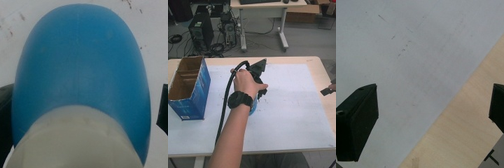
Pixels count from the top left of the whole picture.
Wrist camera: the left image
Question: Is the gap between the camera and the point at (x=0, y=47) smaller than 5 in? Reply YES or NO.
Answer: NO

Question: Which one is deeper in the image, the point at (x=161, y=158) or the point at (x=121, y=2)?
Answer: The point at (x=161, y=158)

Question: What's the camera's distance to the point at (x=143, y=51)? In inches, please. Round it.
Answer: 9 in

Question: The point at (x=158, y=78) is how far from the camera? In inches, please. Round it.
Answer: 9 in

